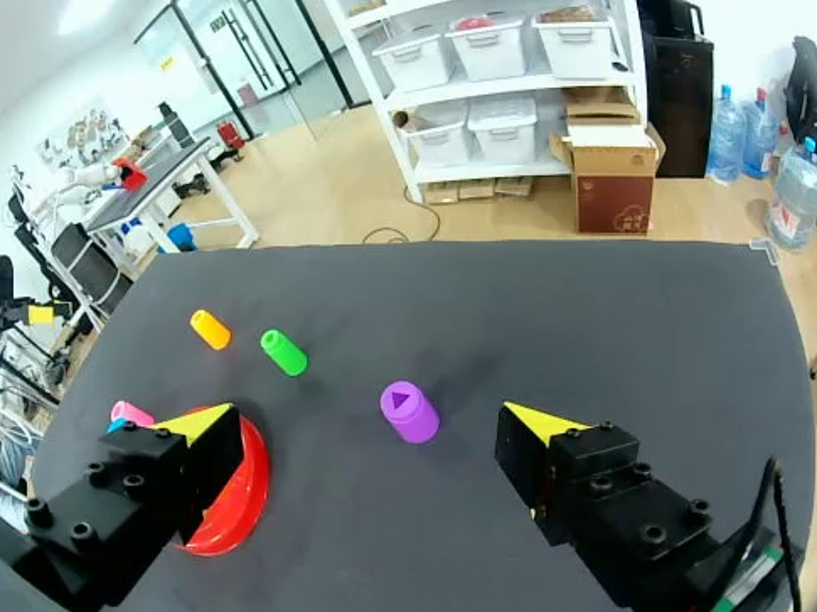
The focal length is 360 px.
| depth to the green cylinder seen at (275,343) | 0.353m |
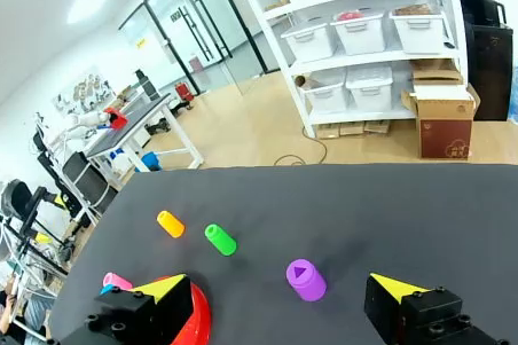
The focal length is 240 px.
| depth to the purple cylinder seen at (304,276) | 0.245m |
